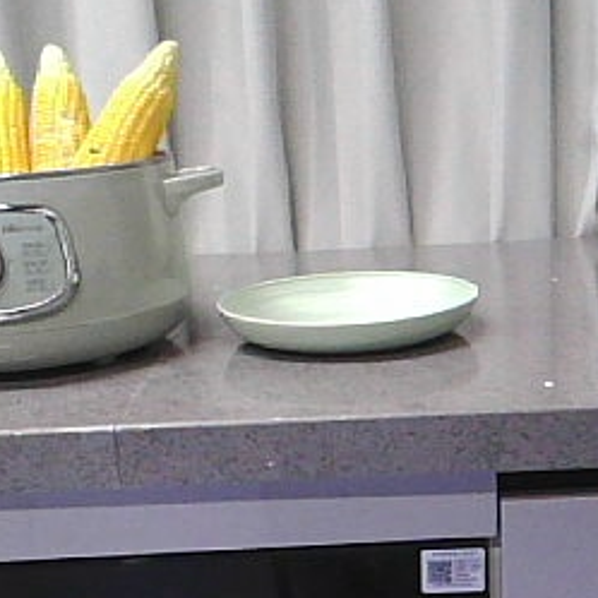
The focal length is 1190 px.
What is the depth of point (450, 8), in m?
1.272
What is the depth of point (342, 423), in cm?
71.9
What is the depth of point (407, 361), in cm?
84.7
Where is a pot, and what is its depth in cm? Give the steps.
Position in the image: (30, 270)
Endpoints: (3, 176), (12, 370)
Apparent span = √((12 − 3)² + (370 − 176)²) = 194 px
Actual span ≈ 12.4 cm
Depth = focal length × actual span ÷ apparent span = 1190 × 12.4 ÷ 194 = 76.1 cm
